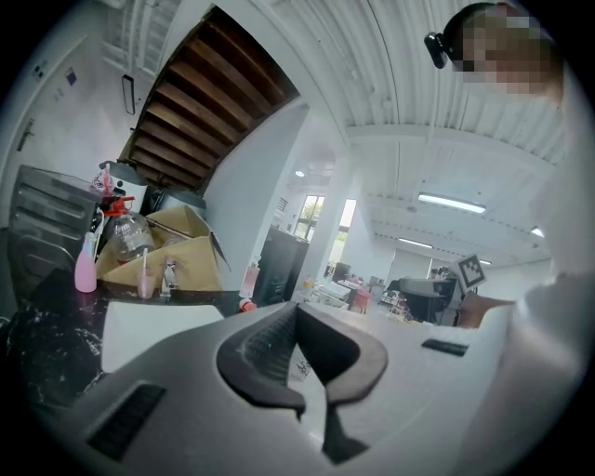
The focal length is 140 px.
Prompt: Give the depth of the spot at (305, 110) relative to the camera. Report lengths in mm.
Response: Its depth is about 1269 mm.

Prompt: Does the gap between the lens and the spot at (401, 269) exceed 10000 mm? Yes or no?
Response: no

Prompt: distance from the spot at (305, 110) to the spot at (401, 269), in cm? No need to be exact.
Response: I'd say 621 cm.

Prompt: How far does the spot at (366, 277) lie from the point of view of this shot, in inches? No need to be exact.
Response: Somewhere near 206 in.

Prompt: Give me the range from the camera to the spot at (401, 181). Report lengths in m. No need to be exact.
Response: 2.24 m, roughly.

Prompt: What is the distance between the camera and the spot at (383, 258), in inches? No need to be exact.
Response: Around 207 in.

